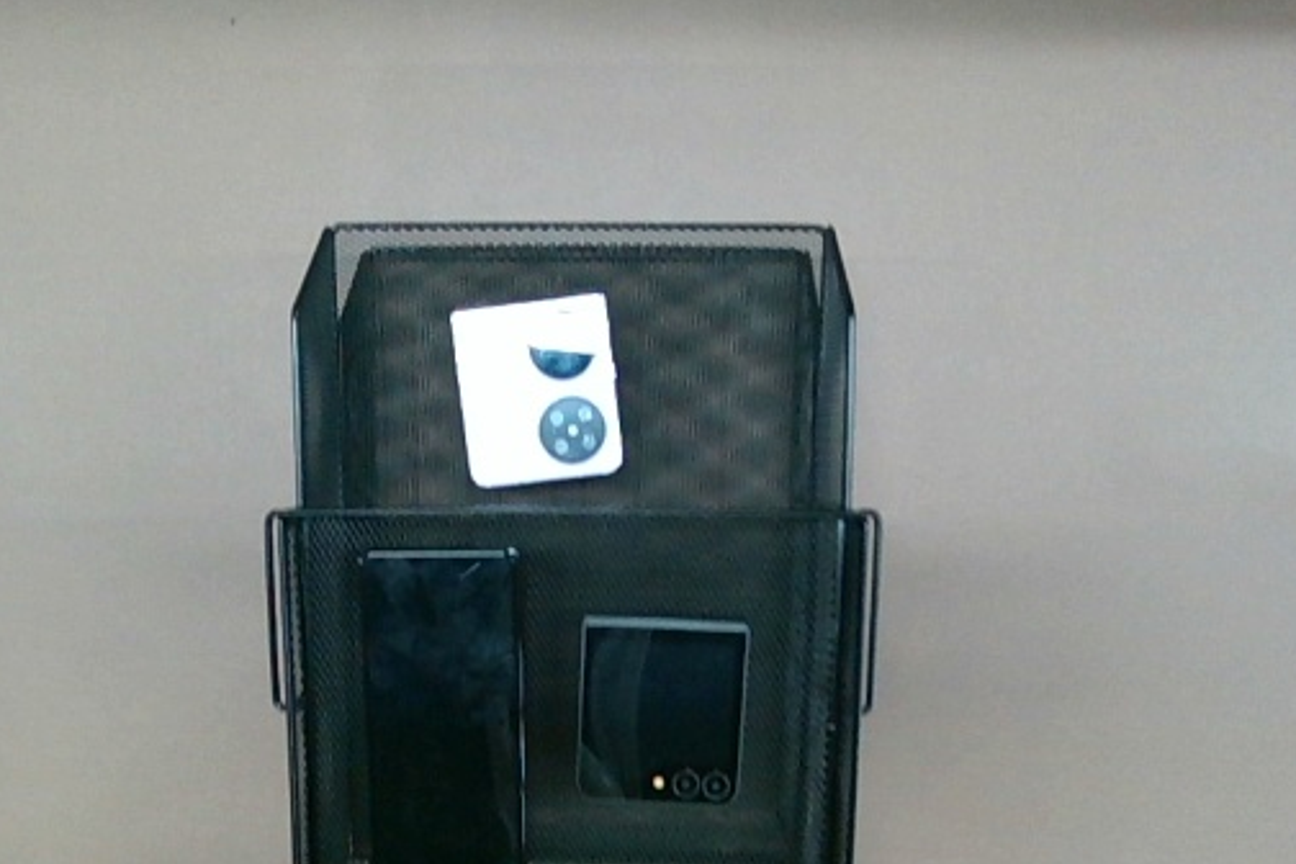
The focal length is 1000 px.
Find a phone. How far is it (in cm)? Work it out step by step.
Pixel: (441, 626)
Opposite edges: (367, 721), (521, 718)
Apparent span = √((521 − 367)² + (721 − 718)²) = 154 px
Actual span ≈ 6.9 cm
Distance = focal length × actual span ÷ apparent span = 1000 × 6.9 ÷ 154 = 44.8 cm
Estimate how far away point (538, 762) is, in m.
0.461
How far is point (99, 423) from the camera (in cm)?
56.8
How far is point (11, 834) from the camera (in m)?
0.602
